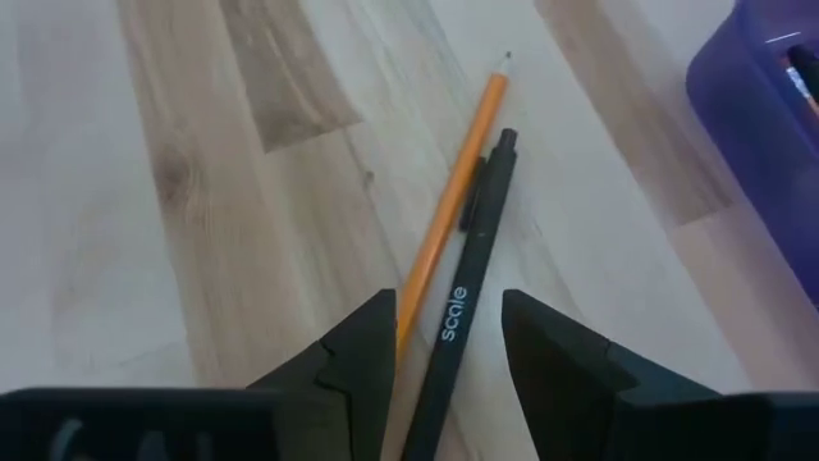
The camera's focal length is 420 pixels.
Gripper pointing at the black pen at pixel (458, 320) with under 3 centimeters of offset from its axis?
Yes

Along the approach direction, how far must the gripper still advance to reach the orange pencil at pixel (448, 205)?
The orange pencil at pixel (448, 205) is 5 centimeters ahead.

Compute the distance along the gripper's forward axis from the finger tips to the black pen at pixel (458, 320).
Close to 2 centimeters.

